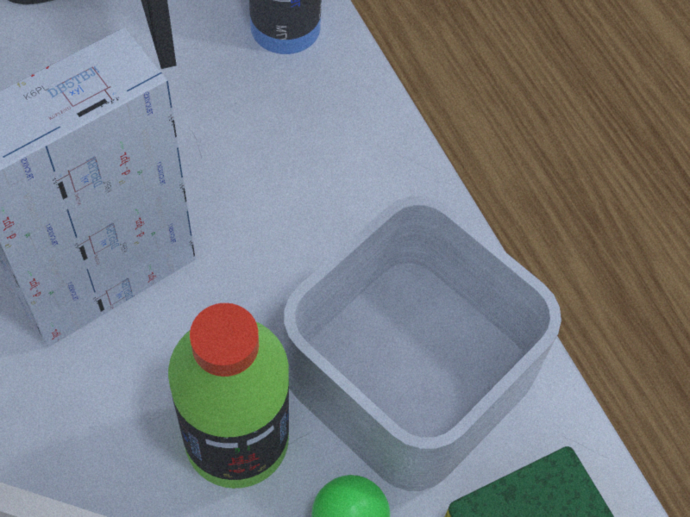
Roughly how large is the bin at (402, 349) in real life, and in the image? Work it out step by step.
Physical size ~ 13.4 cm
Edge pixels: (328, 428), (499, 247)
Apparent size = sqrt((499 - 328)**2 + (428 - 247)**2) = 249 px
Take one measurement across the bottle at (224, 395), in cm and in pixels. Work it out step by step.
Physical size ~ 5.4 cm
Edge pixels: (172, 395), (288, 395)
Apparent size = 288 - 172 = 116 px
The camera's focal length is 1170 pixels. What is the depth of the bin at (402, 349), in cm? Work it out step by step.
Distance = focal length * physical size / apparent size = 1170 * 13.4 / 249 = 63.0 cm
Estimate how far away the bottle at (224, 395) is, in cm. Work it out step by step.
Distance = focal length * physical size / apparent size = 1170 * 5.4 / 116 = 54.5 cm
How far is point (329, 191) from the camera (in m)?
0.708
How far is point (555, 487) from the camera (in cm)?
58.9
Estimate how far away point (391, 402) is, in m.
0.642
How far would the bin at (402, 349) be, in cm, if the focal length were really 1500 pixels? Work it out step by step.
Distance = focal length * physical size / apparent size = 1500 * 13.4 / 249 = 80.7 cm
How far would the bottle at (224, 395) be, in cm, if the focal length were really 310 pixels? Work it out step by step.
Distance = focal length * physical size / apparent size = 310 * 5.4 / 116 = 14.4 cm
